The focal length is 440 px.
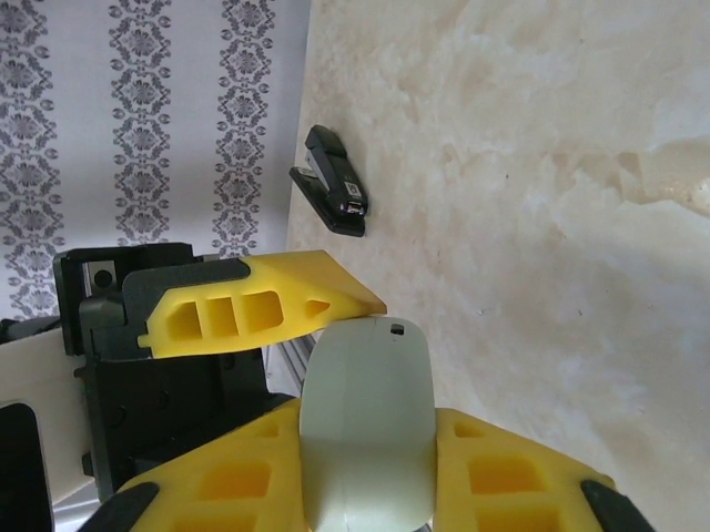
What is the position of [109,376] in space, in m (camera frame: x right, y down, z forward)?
(-0.076, 0.032, 0.133)

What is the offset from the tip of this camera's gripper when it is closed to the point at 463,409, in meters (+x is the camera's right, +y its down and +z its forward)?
(0.071, 0.057, 0.195)

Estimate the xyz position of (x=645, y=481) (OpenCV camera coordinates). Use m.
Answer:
(0.120, 0.088, 0.179)

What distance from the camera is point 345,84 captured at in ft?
1.515

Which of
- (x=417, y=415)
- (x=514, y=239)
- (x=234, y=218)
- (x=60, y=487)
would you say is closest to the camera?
(x=417, y=415)

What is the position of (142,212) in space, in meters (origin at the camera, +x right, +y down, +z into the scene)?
(-0.307, -0.085, 0.628)

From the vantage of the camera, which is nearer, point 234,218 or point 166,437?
point 166,437

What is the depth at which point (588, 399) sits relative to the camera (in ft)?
0.669

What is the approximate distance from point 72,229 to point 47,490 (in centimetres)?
58.7

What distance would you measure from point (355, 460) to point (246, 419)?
9.2cm

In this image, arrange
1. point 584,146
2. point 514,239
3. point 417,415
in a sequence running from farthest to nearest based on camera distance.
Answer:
point 514,239 → point 584,146 → point 417,415

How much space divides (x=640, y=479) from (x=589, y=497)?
158mm

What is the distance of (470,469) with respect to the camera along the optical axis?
2.74 inches

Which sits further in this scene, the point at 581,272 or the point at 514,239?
the point at 514,239

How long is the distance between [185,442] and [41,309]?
0.618 metres

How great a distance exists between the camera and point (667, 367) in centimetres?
17.2

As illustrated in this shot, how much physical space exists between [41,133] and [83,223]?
0.404 feet

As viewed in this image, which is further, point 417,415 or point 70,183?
point 70,183

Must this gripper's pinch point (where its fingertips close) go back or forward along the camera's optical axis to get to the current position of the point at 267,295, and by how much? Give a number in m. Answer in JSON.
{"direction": "forward", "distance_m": 0.025}

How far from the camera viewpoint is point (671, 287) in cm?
17.0

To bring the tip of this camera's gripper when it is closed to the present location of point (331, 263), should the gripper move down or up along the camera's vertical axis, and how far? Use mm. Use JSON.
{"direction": "up", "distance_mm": 38}

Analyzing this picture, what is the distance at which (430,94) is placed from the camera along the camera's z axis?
31.9 centimetres

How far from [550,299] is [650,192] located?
0.069 m

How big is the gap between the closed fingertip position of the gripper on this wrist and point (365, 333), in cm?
2.2

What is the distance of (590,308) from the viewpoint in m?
0.203

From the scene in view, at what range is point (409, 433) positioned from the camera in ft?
0.261

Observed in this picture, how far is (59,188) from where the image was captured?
576 mm
